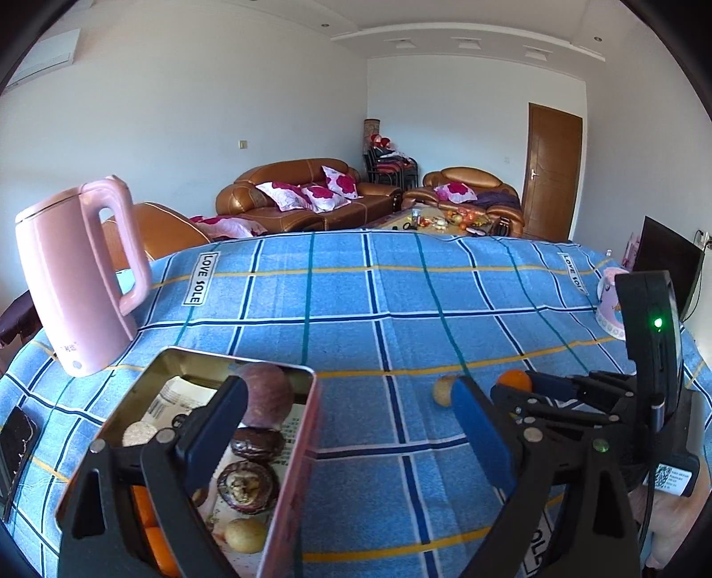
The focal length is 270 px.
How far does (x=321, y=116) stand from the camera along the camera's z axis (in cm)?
293.4

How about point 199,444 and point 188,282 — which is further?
point 188,282

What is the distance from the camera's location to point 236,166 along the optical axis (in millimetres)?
2237

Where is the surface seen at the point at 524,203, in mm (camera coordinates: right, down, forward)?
(2641, -1503, 3254)

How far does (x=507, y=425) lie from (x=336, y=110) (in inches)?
161.57

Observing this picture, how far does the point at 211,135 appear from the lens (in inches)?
73.83

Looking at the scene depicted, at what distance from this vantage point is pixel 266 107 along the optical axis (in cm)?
223.0

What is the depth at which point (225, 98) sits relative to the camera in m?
1.81

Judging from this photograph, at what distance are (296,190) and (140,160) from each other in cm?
139.8

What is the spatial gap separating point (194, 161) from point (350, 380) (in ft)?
8.11

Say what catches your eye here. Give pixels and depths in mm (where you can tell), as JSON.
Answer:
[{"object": "large purple fruit", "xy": [267, 394], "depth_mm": 159}, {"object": "small yellowish fruit", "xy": [245, 536]}]

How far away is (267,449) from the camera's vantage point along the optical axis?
0.491ft

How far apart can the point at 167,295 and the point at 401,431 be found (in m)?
0.35

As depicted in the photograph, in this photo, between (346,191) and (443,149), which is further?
(443,149)

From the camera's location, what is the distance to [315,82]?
2604 mm

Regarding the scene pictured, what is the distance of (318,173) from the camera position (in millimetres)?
2805

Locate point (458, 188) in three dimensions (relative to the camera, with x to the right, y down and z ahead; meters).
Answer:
(1.363, -1.436, 2.962)
